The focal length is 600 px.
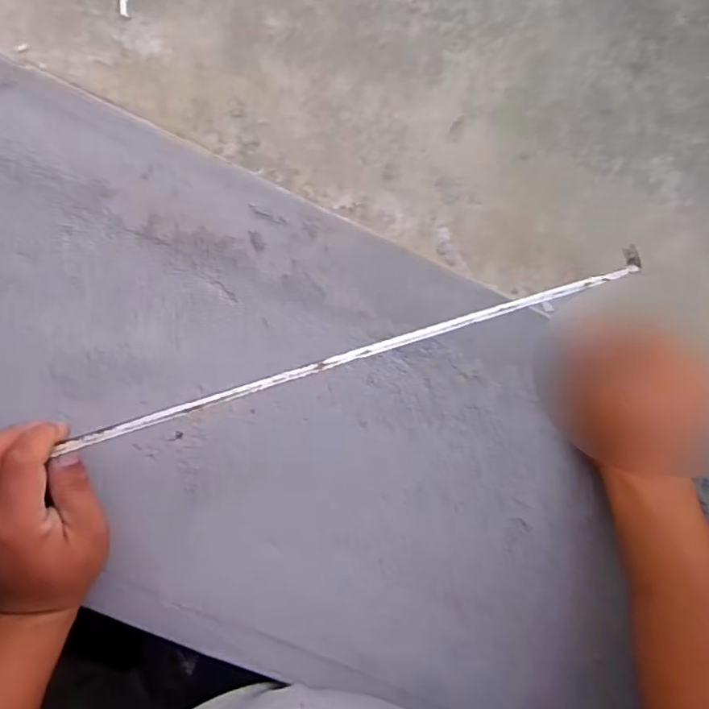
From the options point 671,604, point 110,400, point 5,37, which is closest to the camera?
point 671,604

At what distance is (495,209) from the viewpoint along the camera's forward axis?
6.959 ft

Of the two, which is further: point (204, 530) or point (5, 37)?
point (5, 37)

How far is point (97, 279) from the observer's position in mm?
466

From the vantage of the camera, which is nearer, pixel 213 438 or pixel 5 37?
pixel 213 438

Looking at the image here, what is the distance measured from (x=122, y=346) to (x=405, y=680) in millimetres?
361

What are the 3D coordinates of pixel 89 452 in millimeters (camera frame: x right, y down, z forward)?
(-212, 78, 478)

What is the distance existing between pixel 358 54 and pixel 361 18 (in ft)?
0.54

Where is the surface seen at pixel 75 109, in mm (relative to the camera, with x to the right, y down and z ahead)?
(-213, -186, 456)

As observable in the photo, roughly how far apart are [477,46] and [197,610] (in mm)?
2209

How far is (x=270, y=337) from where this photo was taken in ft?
1.58

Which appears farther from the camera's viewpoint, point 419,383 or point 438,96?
point 438,96

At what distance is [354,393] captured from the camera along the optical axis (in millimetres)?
492

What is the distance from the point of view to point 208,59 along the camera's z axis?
212.1cm

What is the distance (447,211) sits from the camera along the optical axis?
2.21 m

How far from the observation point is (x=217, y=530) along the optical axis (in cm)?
48.9

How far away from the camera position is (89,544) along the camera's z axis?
0.43 metres

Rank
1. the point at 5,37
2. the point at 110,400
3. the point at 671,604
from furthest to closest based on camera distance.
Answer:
the point at 5,37
the point at 110,400
the point at 671,604

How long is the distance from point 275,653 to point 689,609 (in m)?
0.32

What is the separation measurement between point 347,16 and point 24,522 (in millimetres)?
2234

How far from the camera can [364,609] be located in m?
0.50

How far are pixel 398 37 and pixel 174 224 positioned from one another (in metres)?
2.10

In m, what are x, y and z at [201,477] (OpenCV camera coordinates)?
(-0.124, 0.100, 0.485)
